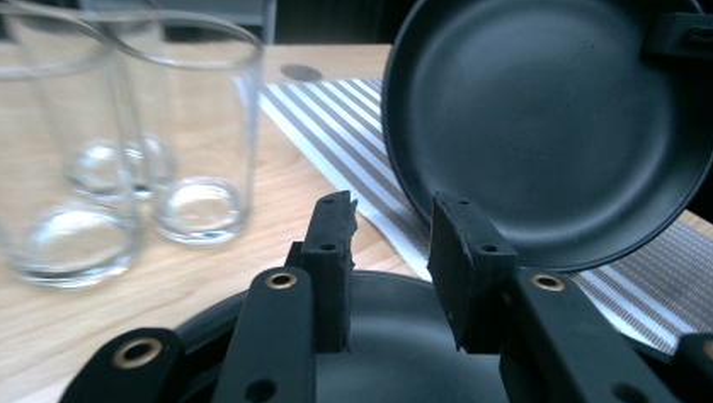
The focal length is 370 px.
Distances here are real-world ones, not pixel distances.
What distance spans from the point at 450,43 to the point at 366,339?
0.204 m

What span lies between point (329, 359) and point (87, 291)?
124mm

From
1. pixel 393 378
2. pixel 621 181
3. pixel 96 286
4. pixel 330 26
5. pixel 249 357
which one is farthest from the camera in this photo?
pixel 330 26

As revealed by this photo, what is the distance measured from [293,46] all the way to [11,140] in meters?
0.424

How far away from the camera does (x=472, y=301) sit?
7.6 cm

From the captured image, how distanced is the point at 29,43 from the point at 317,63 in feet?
1.156

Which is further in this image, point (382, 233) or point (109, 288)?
point (382, 233)

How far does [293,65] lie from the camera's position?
1.489ft

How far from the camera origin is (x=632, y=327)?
24.0 cm

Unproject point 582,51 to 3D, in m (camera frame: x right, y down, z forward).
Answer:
(0.153, -0.102, 0.249)

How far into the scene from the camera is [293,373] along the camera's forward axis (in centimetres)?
5.0

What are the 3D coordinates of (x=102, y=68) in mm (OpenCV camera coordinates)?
(-93, -49, 135)

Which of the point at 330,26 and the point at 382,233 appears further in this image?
the point at 330,26

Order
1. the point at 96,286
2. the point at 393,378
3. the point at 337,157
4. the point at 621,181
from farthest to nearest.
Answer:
the point at 337,157 → the point at 621,181 → the point at 96,286 → the point at 393,378

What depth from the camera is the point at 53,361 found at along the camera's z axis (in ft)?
0.502

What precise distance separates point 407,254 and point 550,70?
15.9cm

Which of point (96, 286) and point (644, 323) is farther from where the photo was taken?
point (644, 323)

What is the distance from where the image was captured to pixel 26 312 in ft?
0.541

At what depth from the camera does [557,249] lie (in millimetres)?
241

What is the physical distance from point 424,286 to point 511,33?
0.189m

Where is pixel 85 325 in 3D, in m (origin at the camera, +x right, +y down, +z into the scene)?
(-0.123, 0.056, 0.166)

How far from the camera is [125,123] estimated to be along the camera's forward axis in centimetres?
15.9

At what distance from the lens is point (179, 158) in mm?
174
